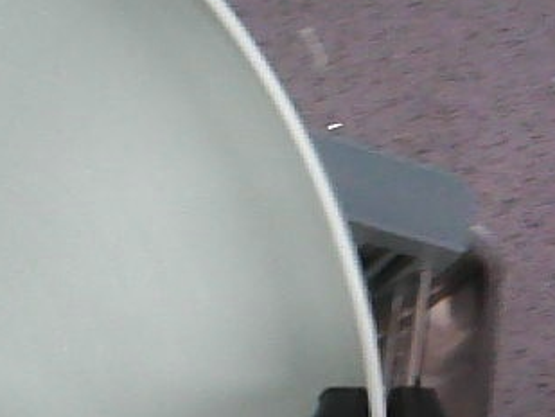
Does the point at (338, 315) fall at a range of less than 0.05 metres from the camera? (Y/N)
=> N
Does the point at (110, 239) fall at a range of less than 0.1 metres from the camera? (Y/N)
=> N
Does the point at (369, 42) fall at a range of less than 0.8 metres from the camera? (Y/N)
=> Y
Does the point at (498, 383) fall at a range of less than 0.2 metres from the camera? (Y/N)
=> N
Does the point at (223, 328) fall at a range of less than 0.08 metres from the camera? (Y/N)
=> N
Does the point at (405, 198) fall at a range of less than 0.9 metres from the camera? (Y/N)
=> Y
